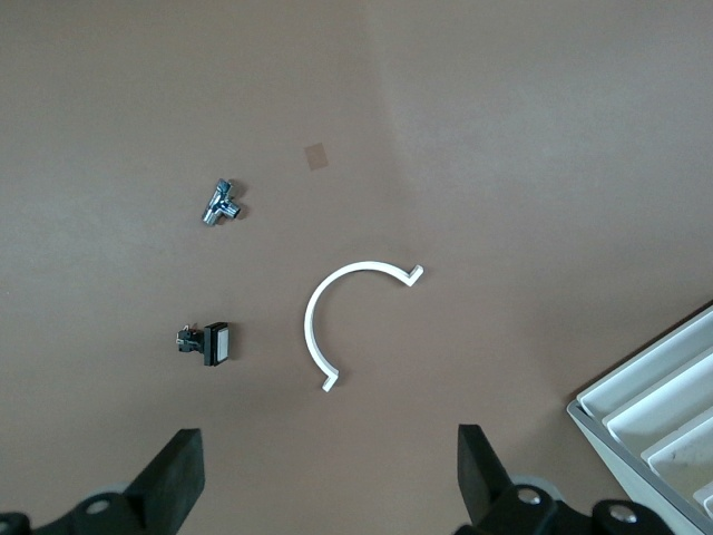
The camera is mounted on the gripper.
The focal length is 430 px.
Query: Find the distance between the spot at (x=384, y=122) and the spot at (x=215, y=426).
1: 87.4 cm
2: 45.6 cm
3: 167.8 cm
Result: 2: 45.6 cm
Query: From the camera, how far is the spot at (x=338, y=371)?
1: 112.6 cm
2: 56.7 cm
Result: 2: 56.7 cm
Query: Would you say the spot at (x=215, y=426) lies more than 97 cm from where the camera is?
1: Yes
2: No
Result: 2: No
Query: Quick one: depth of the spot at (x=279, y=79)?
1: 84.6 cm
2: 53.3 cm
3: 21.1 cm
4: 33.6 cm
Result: 2: 53.3 cm
